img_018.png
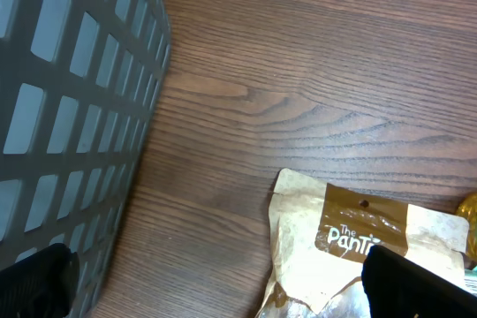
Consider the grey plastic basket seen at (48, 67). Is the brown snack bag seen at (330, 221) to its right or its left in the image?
right

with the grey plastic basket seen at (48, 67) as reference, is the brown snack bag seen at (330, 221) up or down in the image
down

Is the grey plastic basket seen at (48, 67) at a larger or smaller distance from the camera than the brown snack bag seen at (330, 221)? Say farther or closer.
closer

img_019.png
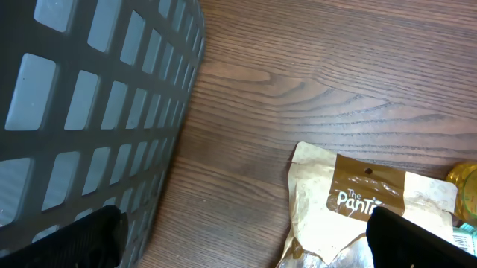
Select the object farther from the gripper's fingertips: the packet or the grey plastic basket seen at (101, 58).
packet

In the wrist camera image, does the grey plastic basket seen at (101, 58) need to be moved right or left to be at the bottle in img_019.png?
right

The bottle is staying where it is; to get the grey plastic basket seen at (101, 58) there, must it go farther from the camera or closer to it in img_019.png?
farther

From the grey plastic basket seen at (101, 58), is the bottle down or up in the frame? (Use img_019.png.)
down

